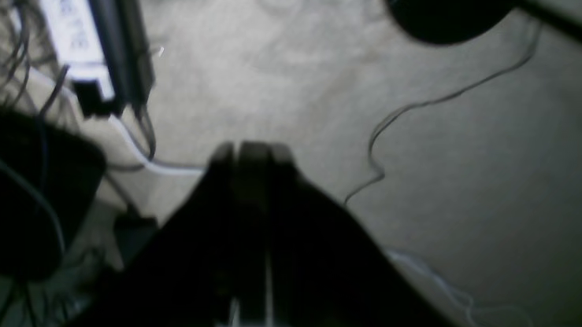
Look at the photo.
What's the camera depth reading for the spot at pixel (383, 121) (inches)? Return JSON.
Answer: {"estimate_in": 30.7}
The spot at pixel (563, 225) to the gray floor @ (465, 191), how far (inches)? Return JSON.
Answer: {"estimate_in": 11.3}
